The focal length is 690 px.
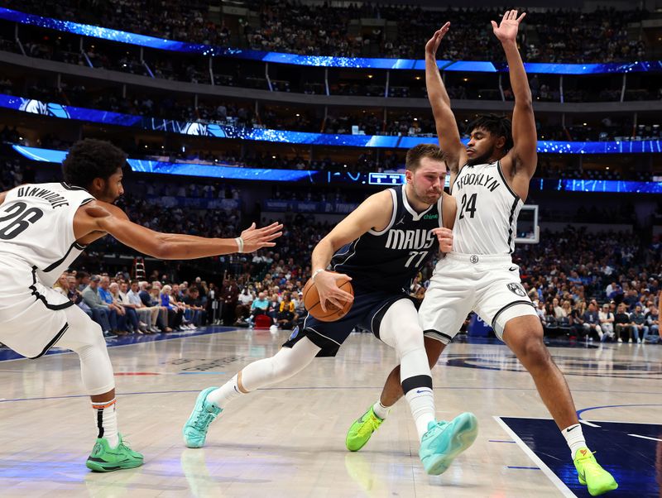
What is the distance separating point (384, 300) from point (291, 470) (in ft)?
3.74

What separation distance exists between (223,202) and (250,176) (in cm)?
211

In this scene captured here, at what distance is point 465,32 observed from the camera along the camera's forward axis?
42.9 metres

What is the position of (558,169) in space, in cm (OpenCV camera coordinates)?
(1251, -440, 3825)

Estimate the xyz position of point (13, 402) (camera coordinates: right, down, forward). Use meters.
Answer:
(-2.60, 1.26, 5.68)

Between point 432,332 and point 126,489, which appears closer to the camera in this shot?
point 126,489

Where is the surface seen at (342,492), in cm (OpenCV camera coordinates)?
(5, 115, 327)

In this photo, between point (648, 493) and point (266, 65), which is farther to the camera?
point (266, 65)

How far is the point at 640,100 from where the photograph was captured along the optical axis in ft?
127

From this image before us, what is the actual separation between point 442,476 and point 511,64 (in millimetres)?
2390

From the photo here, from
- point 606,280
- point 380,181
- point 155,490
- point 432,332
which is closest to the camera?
point 155,490

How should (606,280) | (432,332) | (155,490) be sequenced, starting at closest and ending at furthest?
(155,490) < (432,332) < (606,280)

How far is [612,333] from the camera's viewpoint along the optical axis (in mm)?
20516

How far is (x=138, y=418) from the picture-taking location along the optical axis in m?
5.15

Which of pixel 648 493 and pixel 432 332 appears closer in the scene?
pixel 648 493

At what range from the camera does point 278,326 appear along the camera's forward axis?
20.8 m

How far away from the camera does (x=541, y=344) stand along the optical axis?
3770 mm

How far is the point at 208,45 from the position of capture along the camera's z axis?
3909 centimetres

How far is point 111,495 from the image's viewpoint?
3.08m

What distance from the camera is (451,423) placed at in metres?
3.24

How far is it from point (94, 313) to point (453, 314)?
10.8 meters

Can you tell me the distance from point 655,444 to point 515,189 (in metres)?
2.10

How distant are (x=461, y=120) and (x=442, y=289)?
38684mm
